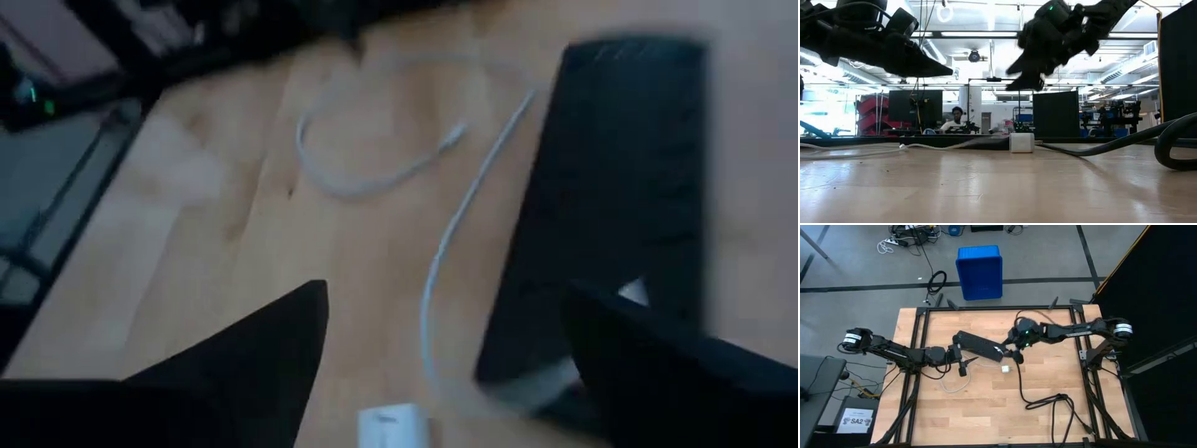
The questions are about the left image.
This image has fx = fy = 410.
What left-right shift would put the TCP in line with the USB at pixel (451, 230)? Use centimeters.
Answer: That's 2.2 cm right.
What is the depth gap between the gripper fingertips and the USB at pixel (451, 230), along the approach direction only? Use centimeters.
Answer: 16.3 cm from the fingertips.
